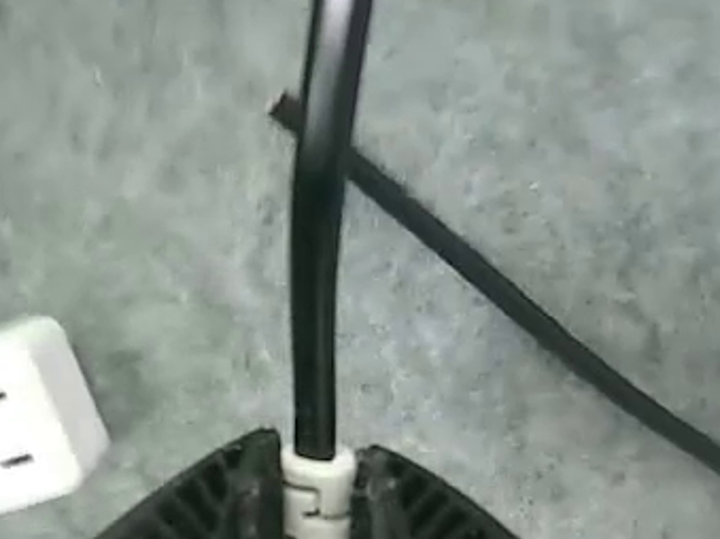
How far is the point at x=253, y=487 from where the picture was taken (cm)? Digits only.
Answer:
11.5
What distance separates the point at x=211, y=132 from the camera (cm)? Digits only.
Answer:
20.8
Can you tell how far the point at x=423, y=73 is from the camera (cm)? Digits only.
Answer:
20.0
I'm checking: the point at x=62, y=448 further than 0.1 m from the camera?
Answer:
yes
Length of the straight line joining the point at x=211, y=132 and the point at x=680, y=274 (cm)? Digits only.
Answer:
10.5
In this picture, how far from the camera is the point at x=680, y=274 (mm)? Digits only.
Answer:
206
